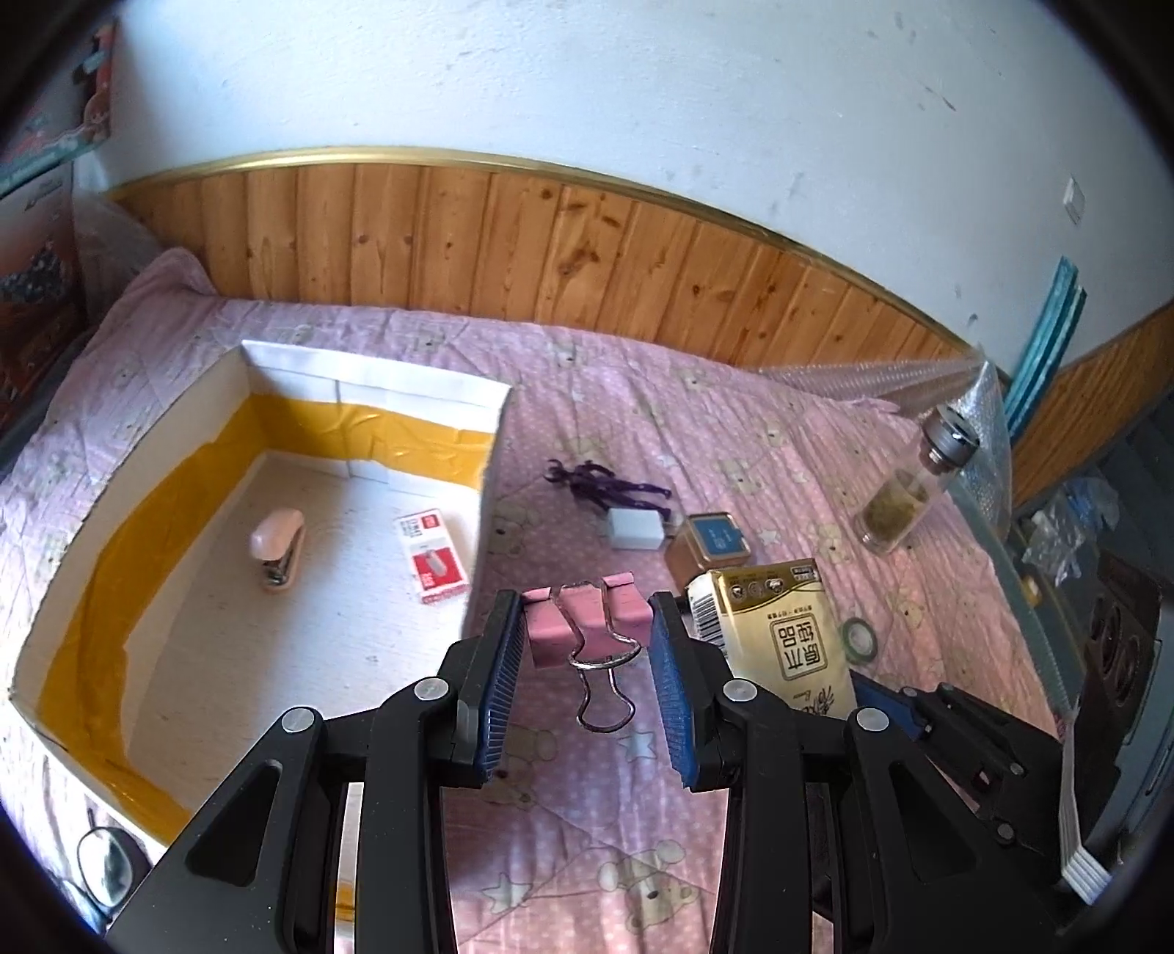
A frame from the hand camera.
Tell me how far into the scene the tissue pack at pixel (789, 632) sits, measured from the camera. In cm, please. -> 14.7 centimetres, roughly.
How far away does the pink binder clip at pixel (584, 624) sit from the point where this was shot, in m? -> Looks like 0.118 metres.
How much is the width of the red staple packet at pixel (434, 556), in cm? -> I'd say 3.3 centimetres.
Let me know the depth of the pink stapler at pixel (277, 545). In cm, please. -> 25.5 centimetres from the camera.
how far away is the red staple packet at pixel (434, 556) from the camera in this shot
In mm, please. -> Its depth is about 308 millimetres.
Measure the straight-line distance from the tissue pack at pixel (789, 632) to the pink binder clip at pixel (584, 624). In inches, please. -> Roughly 3.2 inches.
